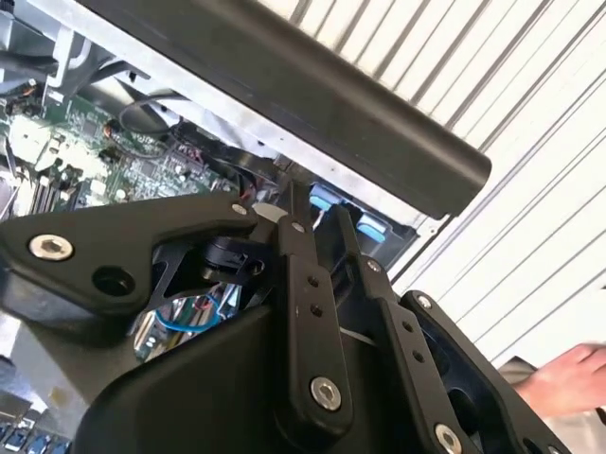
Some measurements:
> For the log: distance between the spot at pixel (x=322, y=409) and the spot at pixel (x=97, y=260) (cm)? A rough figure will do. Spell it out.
five centimetres
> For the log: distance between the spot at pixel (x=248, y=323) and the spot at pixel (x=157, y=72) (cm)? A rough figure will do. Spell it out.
thirteen centimetres
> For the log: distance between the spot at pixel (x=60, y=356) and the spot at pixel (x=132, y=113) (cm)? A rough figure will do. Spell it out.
thirty-two centimetres
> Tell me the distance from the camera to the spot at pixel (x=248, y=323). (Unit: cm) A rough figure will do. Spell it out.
eight centimetres
